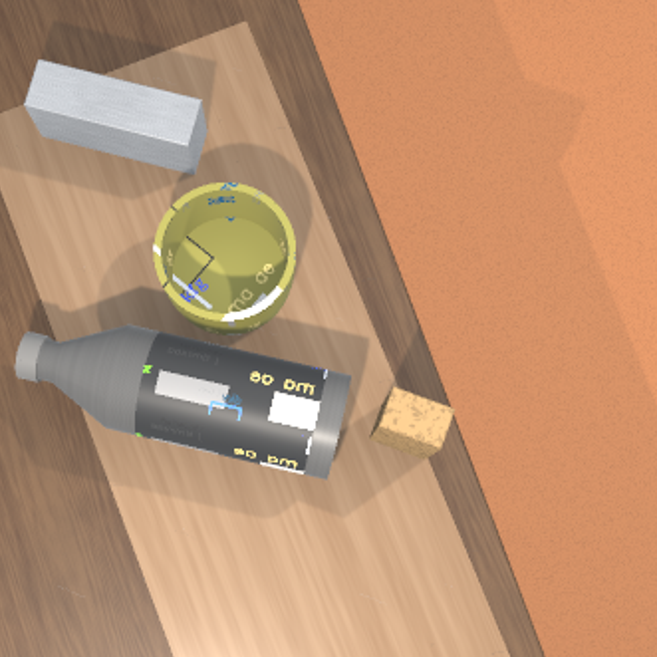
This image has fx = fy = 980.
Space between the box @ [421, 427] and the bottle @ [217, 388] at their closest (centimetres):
2.2 centimeters
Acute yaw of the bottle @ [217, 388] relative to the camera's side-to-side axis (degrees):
13°
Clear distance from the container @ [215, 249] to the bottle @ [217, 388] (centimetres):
1.2 centimeters
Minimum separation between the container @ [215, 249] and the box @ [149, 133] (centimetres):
2.8 centimeters
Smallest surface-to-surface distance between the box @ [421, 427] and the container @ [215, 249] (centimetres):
9.1 centimeters
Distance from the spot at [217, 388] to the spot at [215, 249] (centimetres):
12.3 centimeters
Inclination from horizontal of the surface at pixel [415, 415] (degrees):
0°
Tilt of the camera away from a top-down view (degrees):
13°
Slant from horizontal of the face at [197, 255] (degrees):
0°
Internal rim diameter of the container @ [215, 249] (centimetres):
8.0 centimeters
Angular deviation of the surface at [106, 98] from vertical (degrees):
90°
